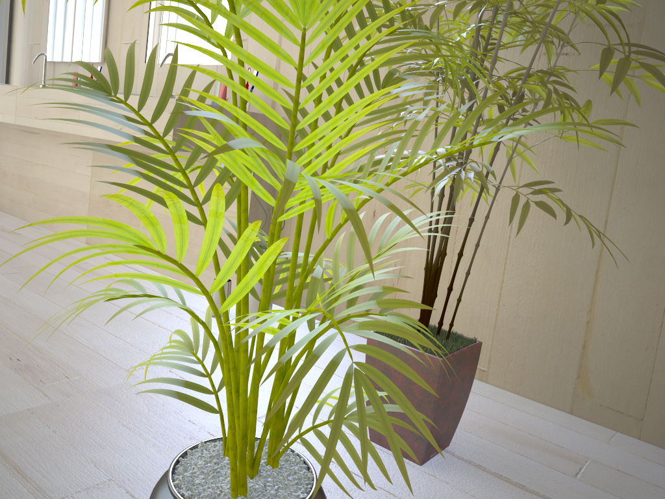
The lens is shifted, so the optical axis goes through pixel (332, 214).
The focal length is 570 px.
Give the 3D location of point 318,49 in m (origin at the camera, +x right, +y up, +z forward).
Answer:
(-0.01, 0.16, 0.57)

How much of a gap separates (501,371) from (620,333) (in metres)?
0.38

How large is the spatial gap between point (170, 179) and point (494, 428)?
117 centimetres

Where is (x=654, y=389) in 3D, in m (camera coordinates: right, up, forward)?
(0.87, -0.47, 1.55)

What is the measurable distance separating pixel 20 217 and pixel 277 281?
10.6 feet

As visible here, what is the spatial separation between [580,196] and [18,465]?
60.1 inches

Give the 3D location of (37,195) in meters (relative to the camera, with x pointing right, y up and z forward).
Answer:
(-1.75, 0.11, 3.41)

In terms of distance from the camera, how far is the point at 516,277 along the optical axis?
1.77m

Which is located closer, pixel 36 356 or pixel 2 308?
pixel 36 356

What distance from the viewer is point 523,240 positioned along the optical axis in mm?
1759

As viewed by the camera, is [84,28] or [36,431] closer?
[36,431]

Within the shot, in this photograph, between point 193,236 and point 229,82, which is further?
point 193,236

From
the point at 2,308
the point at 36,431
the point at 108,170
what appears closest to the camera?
the point at 36,431

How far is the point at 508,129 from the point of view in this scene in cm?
74

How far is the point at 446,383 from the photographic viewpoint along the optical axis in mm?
1253

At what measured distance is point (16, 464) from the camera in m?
1.11

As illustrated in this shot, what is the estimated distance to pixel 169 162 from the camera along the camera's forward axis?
2.62 m

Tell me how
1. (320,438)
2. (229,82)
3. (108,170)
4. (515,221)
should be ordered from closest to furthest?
(229,82) → (320,438) → (515,221) → (108,170)

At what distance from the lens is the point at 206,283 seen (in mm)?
2473

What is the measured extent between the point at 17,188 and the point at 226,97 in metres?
1.82

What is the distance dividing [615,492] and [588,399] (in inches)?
15.3

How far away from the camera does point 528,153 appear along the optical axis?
1746 millimetres

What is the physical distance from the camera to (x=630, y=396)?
5.19ft
